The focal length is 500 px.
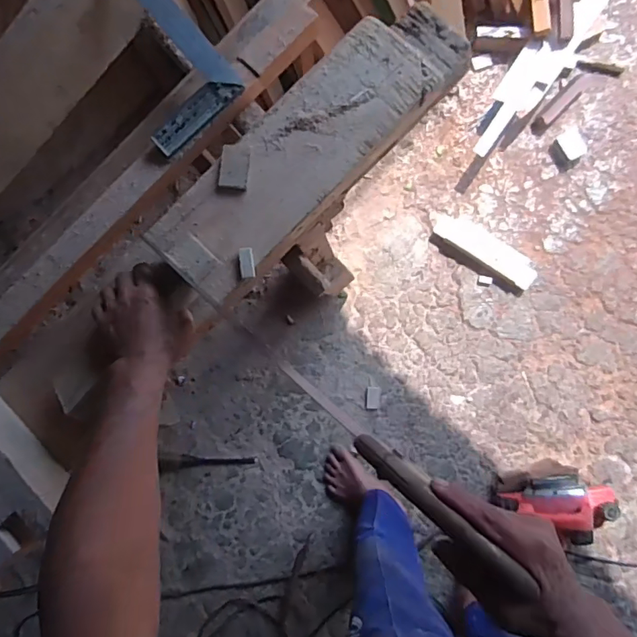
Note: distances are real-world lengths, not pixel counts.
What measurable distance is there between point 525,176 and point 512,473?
0.77 meters

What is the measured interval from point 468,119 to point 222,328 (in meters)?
0.86

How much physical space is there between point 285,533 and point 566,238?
1051 millimetres

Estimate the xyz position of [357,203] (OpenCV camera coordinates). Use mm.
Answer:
(102, -304, 1315)

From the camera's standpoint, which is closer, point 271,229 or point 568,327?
point 271,229

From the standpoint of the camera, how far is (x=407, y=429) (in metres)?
1.27

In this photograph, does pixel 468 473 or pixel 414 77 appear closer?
pixel 414 77

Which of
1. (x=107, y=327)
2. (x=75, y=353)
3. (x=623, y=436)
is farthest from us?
(x=623, y=436)

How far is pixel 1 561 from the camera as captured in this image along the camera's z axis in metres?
0.56

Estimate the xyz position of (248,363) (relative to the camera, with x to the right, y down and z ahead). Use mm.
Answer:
(-185, 118, 1307)

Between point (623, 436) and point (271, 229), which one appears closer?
point (271, 229)

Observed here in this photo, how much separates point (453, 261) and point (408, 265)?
12.0 centimetres

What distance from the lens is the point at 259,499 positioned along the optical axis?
1.28m

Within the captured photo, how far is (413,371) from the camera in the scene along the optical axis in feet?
4.23

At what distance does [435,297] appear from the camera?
1.30 metres

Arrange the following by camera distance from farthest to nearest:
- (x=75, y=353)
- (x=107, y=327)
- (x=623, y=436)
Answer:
1. (x=623, y=436)
2. (x=75, y=353)
3. (x=107, y=327)

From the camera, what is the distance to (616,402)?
123.6cm

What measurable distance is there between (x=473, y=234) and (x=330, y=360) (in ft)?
1.64

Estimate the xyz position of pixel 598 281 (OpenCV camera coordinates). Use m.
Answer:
(0.720, -0.094, 1.274)

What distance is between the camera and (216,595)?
49.02 inches

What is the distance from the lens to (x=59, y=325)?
0.65m

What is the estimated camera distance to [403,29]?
690 mm

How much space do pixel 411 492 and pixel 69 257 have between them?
1.985ft
